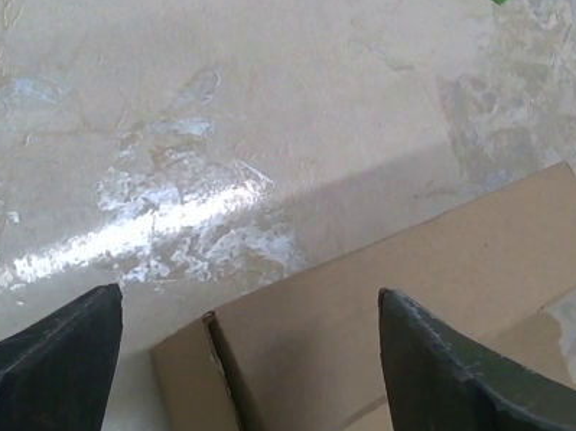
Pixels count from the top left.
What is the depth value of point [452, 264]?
about 21 centimetres
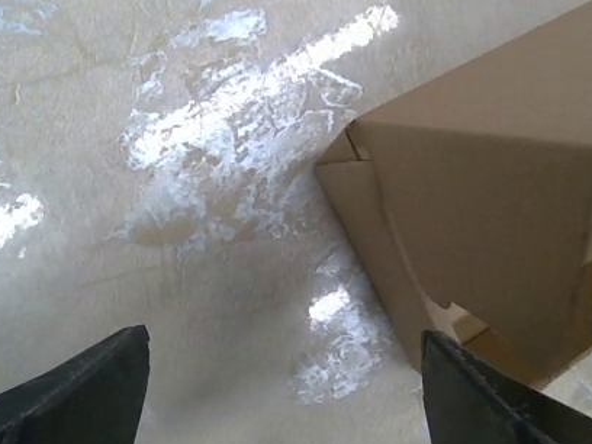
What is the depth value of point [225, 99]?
about 20 centimetres
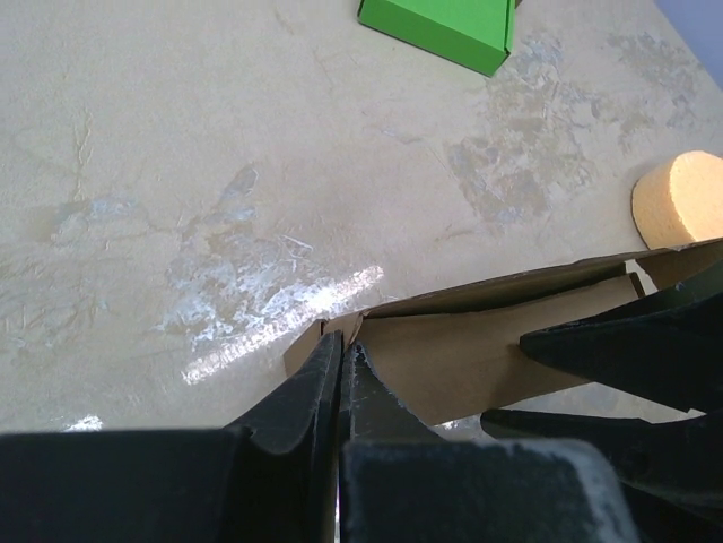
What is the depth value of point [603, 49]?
about 45 centimetres
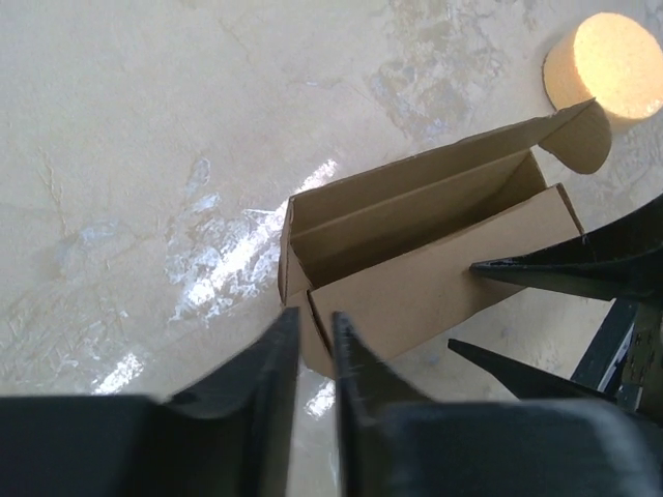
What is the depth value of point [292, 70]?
about 32 centimetres
